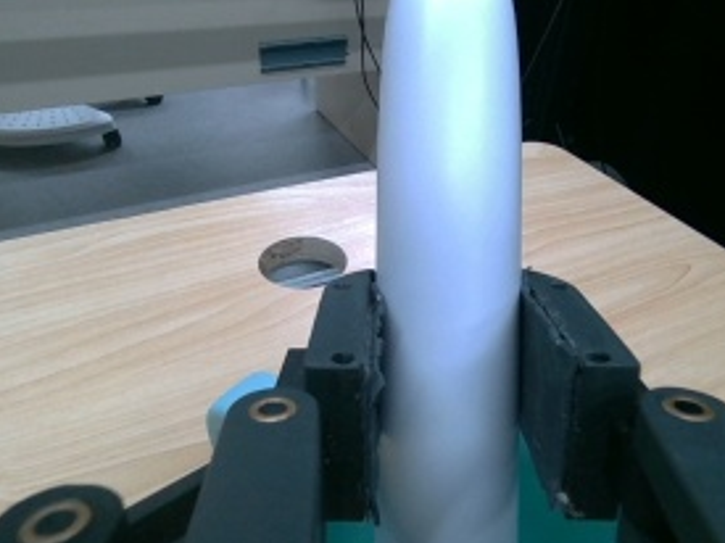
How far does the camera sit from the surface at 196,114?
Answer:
1.90 meters
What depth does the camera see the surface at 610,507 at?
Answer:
0.07 meters
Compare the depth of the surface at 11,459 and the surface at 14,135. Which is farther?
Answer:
The surface at 14,135
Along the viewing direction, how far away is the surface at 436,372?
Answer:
0.09 meters
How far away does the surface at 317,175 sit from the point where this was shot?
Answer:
1.61 meters
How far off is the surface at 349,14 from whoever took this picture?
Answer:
1.31 meters
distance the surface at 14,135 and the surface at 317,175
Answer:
0.80 meters
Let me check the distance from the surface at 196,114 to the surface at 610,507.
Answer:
1.98 meters
